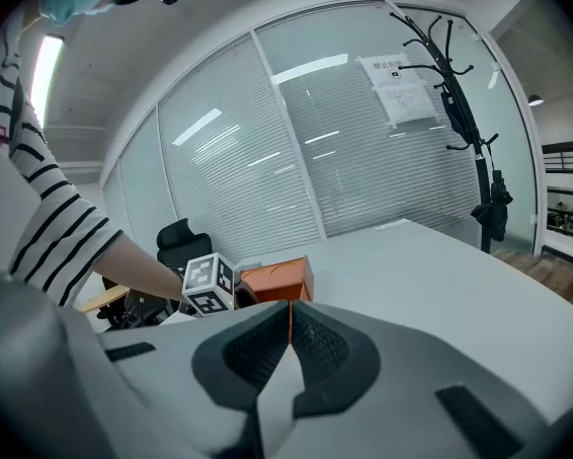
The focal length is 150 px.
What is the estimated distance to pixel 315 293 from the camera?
40.2 cm

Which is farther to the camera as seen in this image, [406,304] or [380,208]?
[380,208]

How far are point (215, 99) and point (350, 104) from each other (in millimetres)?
915

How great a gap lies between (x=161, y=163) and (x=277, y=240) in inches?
49.74

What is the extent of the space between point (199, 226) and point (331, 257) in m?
0.994

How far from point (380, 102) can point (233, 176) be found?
0.976m

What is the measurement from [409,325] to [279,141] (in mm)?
935

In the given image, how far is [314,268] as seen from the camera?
1.835 feet

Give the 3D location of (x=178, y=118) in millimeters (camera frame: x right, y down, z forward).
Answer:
(-902, -918, 936)

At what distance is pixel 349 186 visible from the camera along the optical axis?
768 mm

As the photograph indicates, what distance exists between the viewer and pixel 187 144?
962 millimetres

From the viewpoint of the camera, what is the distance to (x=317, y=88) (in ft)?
2.200

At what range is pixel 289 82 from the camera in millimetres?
697

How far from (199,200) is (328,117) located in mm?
1018

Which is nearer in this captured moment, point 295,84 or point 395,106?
point 395,106

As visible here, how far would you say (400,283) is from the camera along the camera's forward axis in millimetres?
301

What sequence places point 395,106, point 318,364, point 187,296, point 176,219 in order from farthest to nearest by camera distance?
1. point 176,219
2. point 395,106
3. point 187,296
4. point 318,364

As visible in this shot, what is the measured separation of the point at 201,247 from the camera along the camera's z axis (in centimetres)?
96.3

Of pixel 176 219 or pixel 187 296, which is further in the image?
pixel 176 219

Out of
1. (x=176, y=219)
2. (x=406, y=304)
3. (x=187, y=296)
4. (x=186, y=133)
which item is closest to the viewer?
(x=187, y=296)

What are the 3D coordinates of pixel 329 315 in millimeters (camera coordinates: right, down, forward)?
(25, 51, 82)

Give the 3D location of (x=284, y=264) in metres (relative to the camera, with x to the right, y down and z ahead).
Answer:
(-0.005, 0.113, 0.478)

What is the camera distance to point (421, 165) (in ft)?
2.048
